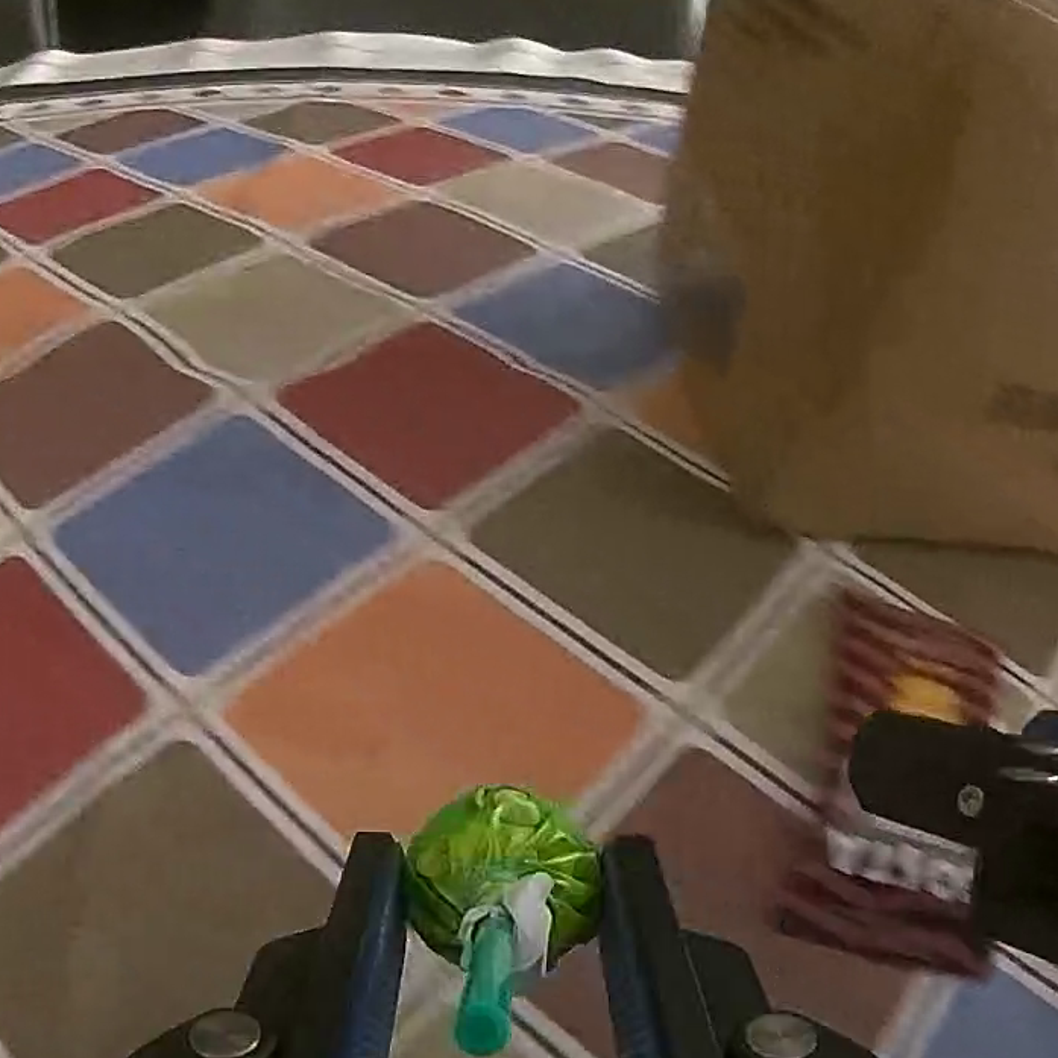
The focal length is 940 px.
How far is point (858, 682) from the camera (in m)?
0.205
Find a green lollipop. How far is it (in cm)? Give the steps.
Position in the image: (507, 884)
Opposite edges: (407, 845), (554, 963)
Span in pixels = √((554 - 407)² + (963 - 845)²) = 189 px
True span ≈ 2.3 cm
Distance from the camera = focal length · true span / span in pixels = 940 · 2.3 / 189 = 11.4 cm
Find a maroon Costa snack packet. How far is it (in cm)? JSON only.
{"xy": [870, 884], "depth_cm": 17.2}
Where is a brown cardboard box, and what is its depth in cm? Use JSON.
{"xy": [996, 275], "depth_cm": 17.2}
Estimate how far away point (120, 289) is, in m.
0.297
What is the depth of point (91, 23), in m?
2.533
